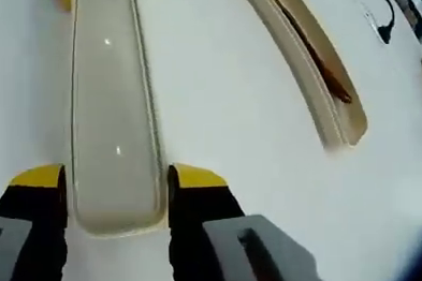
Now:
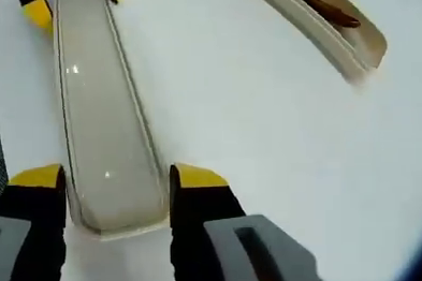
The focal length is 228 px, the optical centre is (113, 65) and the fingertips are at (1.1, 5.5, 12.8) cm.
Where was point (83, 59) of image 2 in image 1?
[99, 28]
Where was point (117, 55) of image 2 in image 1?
[134, 37]
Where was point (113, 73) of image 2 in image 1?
[127, 53]
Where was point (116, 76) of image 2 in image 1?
[130, 57]
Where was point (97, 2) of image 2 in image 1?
out of view
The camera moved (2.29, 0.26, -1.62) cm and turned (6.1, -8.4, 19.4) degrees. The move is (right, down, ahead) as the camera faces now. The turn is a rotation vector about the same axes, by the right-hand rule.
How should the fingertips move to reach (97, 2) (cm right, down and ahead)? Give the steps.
Match in image 1: out of view, so can't triangulate
Estimated depth: about 20.5 cm
Right of the camera: about -1.5 cm
Down from the camera: about -5.9 cm
From the fingertips = (right, down, depth) - fingertips = (-1.5, -5.9, 20.5) - (1.1, 5.5, 12.8) = (-2.6, -11.4, 7.7) cm
Between the fingers? no
